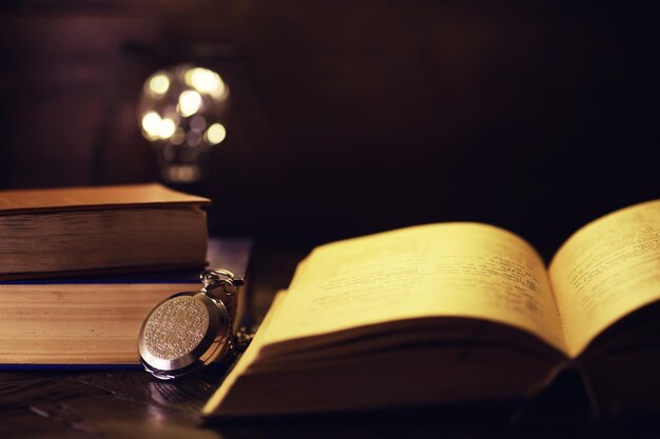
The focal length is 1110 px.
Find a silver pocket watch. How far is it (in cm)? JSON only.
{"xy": [192, 327], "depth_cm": 53.0}
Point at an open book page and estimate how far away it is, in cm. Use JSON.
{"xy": [421, 282], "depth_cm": 50.2}
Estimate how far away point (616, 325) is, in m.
0.460
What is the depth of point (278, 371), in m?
0.469
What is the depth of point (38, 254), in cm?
54.3
